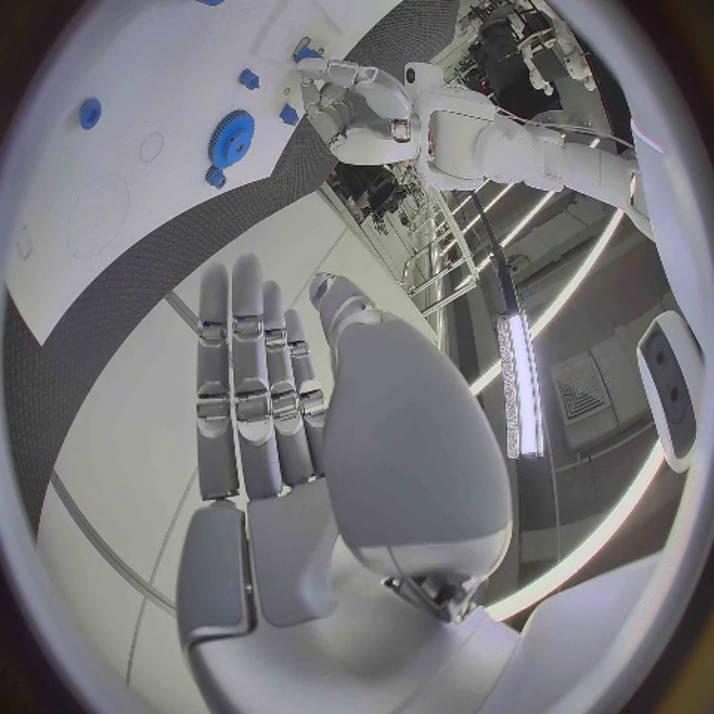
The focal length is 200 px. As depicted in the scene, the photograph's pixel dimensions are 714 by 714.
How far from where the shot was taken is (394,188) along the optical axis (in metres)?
1.481

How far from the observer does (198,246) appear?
24.0 cm

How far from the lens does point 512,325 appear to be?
54.1 centimetres

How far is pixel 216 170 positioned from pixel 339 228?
1.140m

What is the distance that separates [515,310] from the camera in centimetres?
54.1

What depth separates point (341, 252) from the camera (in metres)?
1.181

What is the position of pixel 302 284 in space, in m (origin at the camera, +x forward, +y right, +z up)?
(1.228, -0.302, 0.367)

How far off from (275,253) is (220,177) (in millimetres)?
952

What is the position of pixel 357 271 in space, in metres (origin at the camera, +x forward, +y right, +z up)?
(1.168, 0.045, 0.411)

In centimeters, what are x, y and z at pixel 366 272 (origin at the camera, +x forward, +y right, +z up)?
(115.8, 9.7, 40.0)

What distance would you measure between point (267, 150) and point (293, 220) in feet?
2.869

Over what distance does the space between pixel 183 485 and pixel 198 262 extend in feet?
3.251

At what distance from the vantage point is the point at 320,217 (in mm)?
1069

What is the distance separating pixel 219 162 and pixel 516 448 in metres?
0.763

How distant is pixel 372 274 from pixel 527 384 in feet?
2.998

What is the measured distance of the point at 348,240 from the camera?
1.167 m

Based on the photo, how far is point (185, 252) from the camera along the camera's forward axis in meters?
0.216

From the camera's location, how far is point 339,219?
44.90 inches
